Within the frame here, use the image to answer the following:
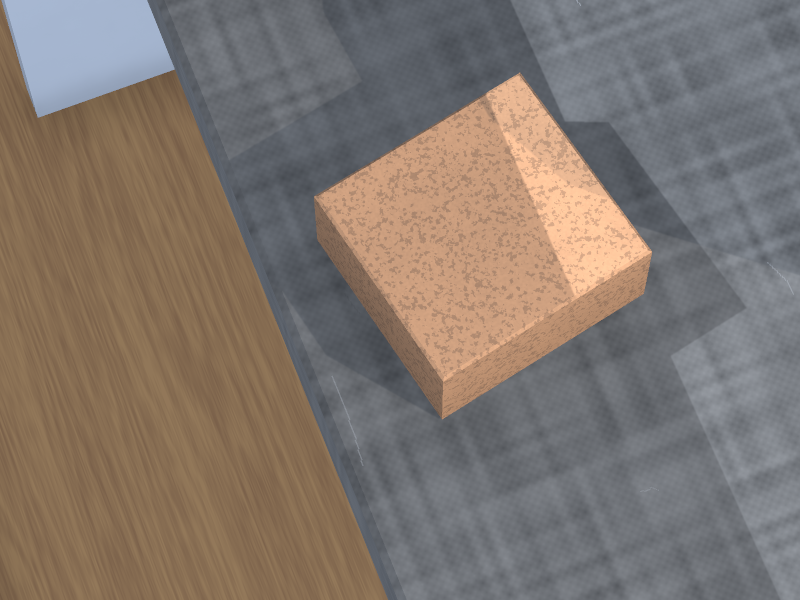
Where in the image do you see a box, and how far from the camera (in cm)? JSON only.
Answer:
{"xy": [481, 244], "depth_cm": 76.0}

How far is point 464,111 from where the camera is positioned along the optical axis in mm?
773

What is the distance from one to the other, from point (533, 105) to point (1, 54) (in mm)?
1040

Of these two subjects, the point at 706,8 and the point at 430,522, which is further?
the point at 706,8

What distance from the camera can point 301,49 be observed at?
0.815 metres

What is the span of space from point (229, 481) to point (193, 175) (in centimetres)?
18.9

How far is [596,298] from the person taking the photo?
76.6cm

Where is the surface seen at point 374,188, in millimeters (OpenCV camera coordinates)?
(-7, -29, 766)

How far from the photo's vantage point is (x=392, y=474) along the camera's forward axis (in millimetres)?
771

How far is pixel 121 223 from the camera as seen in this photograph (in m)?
1.735

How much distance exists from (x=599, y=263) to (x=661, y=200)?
0.048 meters

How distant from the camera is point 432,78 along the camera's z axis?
2.663 ft

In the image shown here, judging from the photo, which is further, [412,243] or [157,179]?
[157,179]

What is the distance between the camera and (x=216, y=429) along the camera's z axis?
1.690m

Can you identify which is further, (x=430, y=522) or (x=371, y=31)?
(x=371, y=31)

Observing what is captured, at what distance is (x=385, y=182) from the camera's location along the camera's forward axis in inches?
30.17

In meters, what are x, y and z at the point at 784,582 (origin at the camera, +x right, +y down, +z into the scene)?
(0.098, 0.072, 0.761)

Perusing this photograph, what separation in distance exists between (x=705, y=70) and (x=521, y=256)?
0.297 ft
